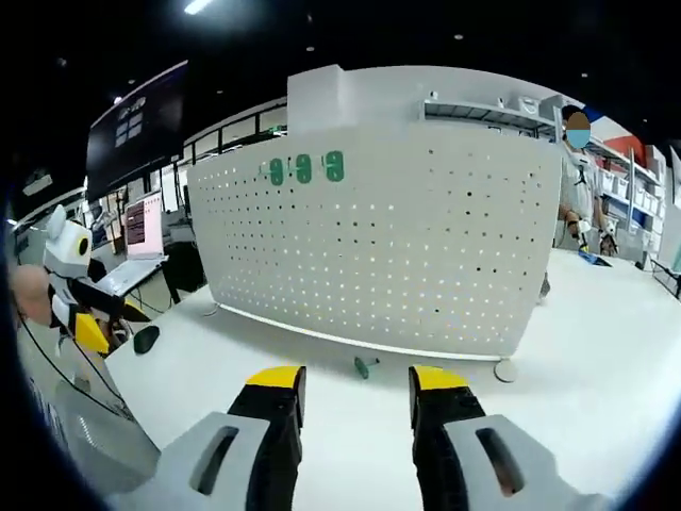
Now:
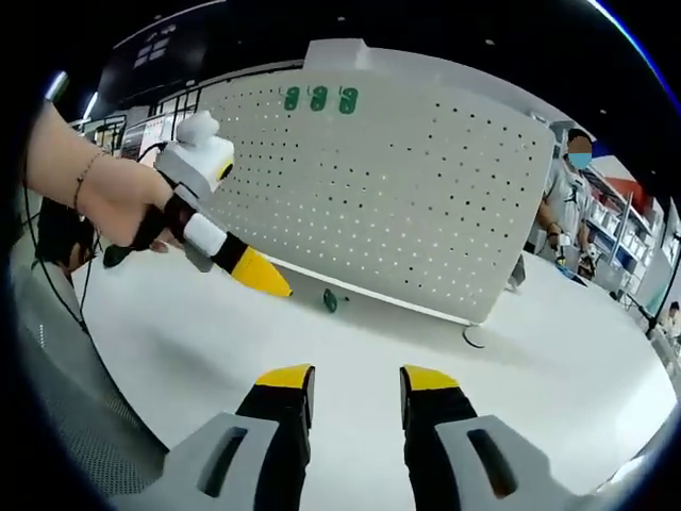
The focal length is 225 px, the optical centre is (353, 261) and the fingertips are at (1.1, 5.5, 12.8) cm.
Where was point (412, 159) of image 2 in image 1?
[415, 217]
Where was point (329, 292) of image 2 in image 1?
[358, 359]
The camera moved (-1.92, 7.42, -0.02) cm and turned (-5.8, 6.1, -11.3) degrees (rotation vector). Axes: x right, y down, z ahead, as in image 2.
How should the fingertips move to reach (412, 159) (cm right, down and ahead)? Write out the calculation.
In image 1: (415, 217)
Lens distortion: too large to triangulate
Depth ≈ 28.8 cm
Right of the camera ≈ 8.2 cm
Down from the camera ≈ -14.4 cm
Offset = (right, down, depth) - fingertips = (8.2, -14.4, 28.8) - (1.1, 5.5, 12.8) = (7.1, -19.9, 16.0) cm
Between the fingers? no
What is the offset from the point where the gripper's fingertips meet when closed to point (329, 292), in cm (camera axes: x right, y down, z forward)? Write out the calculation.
In image 1: (358, 359)
Lens distortion: too large to triangulate
Depth ≈ 35.1 cm
Right of the camera ≈ -3.9 cm
Down from the camera ≈ 4.9 cm
Offset = (right, down, depth) - fingertips = (-3.9, 4.9, 35.1) - (1.1, 5.5, 12.8) = (-5.0, -0.6, 22.3) cm
Between the fingers? no
